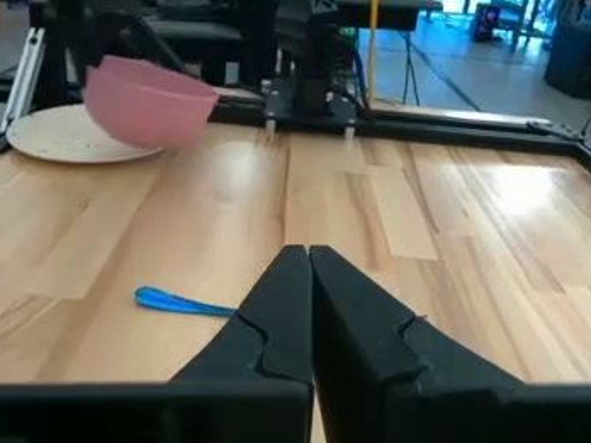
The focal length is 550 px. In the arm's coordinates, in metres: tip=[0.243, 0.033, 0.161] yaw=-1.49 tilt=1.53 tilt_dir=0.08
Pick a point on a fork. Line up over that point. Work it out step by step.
Fork: pixel (177, 301)
Where the gripper would land: below the picture
Gap right in the picture ~ -0.057 m
Gap up in the picture ~ 0.239 m
Picture right, in the arm's axes = (cos(yaw), sin(yaw)) = (cos(-1.49), sin(-1.49)) = (0.081, -0.997)
Picture up, in the arm's axes = (-sin(yaw), cos(yaw)) = (0.997, 0.081)
Move = gap right * picture right + gap up * picture up = -0.057 * (0.081, -0.997) + 0.239 * (0.997, 0.081) = (0.234, 0.076) m
New position = tip + move = (0.243, 0.033) + (0.234, 0.076) = (0.477, 0.109) m
Length of the move = sqrt(0.234**2 + 0.076**2) = 0.246 m
Already lined up (within 0.02 m)? 0.246 >= 0.02, so no
